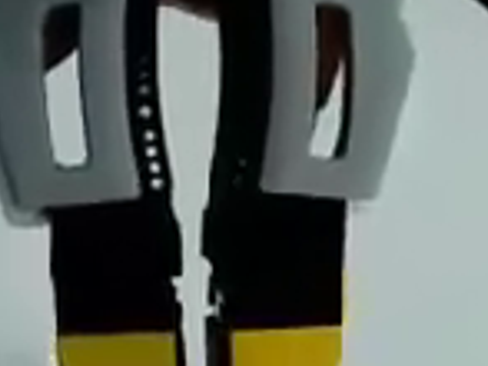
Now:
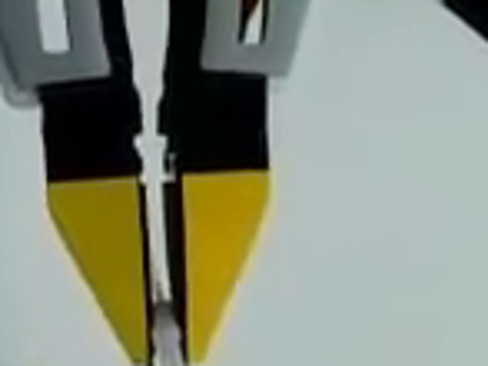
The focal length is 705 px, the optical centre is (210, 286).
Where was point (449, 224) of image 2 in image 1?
[480, 219]
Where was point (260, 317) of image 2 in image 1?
hidden
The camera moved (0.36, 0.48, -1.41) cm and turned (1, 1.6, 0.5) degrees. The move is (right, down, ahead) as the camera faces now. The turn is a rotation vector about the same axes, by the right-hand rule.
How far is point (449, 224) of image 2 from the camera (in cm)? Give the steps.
In image 1: (480, 219)
Lens distortion: too large to triangulate
Depth by eye: about 57.7 cm
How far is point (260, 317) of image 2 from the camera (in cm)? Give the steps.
In image 1: hidden, so can't triangulate
Depth by eye: about 38.6 cm
